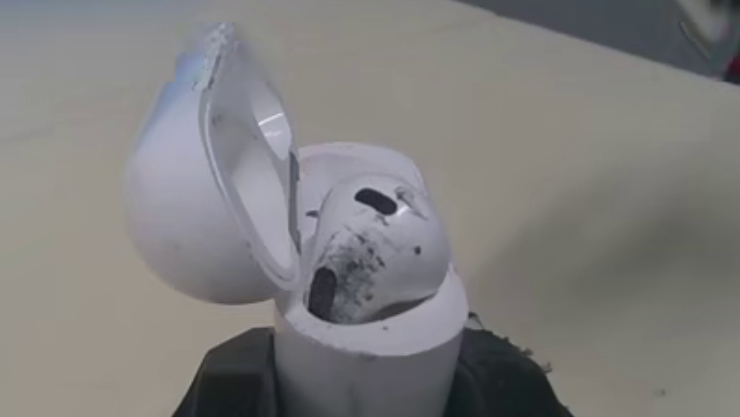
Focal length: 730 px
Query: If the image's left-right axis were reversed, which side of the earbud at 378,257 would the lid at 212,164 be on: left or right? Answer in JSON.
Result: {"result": "right"}
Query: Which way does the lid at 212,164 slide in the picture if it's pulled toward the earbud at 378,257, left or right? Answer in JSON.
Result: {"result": "right"}
